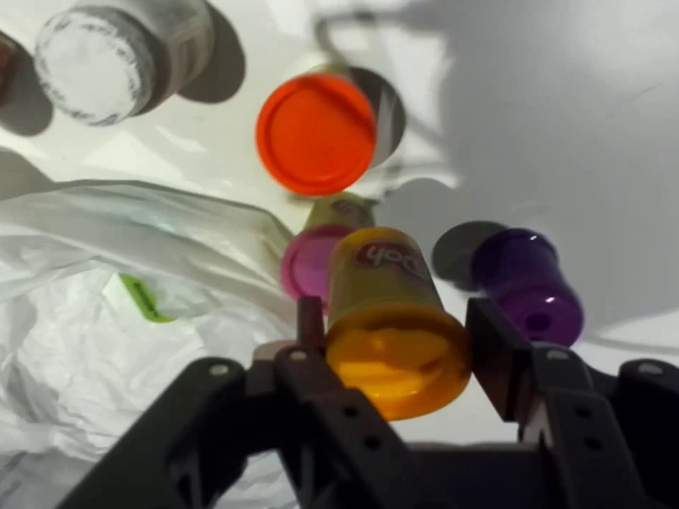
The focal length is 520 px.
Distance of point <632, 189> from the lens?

The camera is 27.6 cm from point <632, 189>.

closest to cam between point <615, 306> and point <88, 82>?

Point <88, 82> sits closer.

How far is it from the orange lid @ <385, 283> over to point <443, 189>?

About 13.2 cm apart.

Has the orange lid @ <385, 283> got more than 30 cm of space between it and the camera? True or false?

False

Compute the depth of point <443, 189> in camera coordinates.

The depth is 28.5 cm.

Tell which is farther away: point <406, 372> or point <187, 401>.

Point <406, 372>, it's more distant.

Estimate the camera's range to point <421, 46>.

I'd say 24.8 cm.

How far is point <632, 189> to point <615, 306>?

It comes to 7.5 cm.

